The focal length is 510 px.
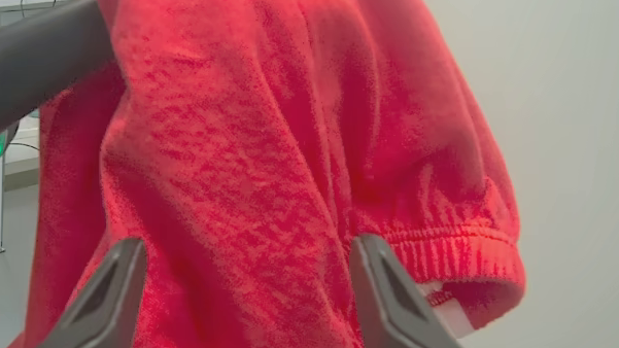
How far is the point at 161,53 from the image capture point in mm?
117

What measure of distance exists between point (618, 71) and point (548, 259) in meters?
0.242

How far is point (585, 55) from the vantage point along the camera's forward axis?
64.0 centimetres

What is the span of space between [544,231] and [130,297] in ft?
2.267

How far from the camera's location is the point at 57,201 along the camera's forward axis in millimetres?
134

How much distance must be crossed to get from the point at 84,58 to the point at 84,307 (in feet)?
0.246

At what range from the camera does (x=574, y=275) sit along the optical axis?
0.684 meters

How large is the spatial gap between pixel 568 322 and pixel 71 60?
28.74 inches

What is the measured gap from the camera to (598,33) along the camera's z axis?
63.0 centimetres

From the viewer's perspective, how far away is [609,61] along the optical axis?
0.630 meters

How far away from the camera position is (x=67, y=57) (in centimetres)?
12.8

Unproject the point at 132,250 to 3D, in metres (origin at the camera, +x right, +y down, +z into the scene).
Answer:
(-0.035, 0.015, 0.096)

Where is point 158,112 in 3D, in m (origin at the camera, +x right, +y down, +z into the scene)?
(-0.035, -0.014, 0.115)

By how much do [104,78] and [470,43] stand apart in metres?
0.634

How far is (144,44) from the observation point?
0.117 m

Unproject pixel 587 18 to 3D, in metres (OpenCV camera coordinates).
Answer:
(0.315, -0.178, 0.633)

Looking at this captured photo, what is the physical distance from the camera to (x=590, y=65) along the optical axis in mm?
640
